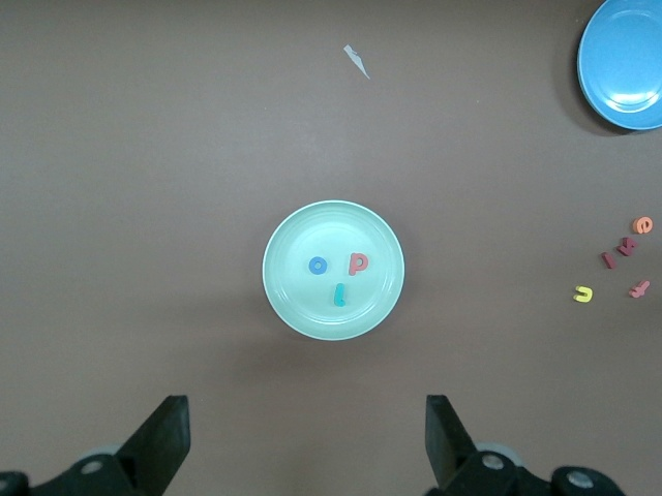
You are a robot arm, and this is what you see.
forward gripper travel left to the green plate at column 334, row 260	41.7 centimeters.
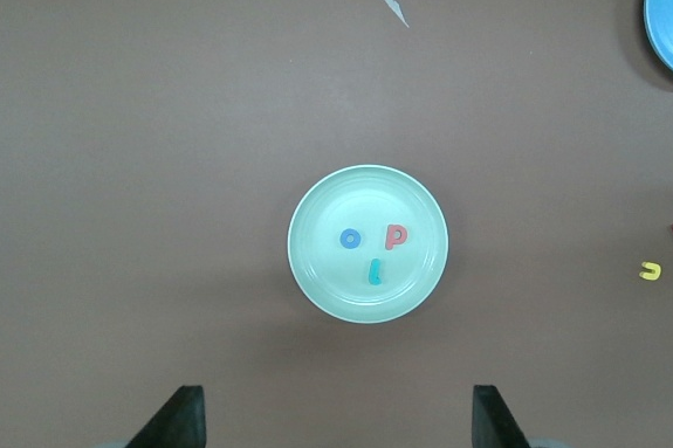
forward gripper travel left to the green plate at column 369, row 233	41.7 centimeters.
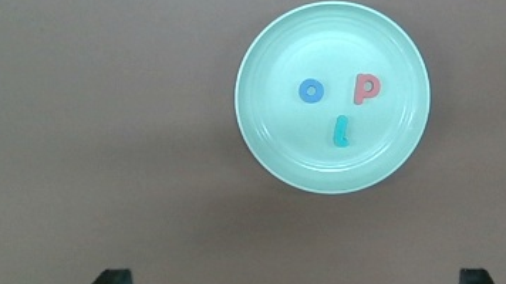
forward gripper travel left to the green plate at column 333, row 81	41.7 centimeters.
